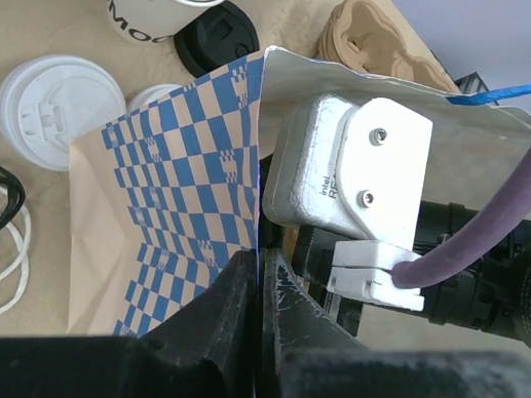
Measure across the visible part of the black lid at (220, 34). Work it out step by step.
Real span ≈ 8.3 cm
Opposite edges: (177, 54), (251, 21)
Span in pixels = √((251 − 177)² + (54 − 21)²) = 81 px
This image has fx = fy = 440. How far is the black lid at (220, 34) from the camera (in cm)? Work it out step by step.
Depth = focal length × real span ÷ span in pixels = 440 × 8.3 ÷ 81 = 45.1 cm
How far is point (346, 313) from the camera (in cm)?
17.2
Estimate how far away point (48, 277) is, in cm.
33.6
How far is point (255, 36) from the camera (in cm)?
45.2
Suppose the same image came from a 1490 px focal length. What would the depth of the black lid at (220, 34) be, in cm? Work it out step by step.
Depth = focal length × real span ÷ span in pixels = 1490 × 8.3 ÷ 81 = 152.7 cm
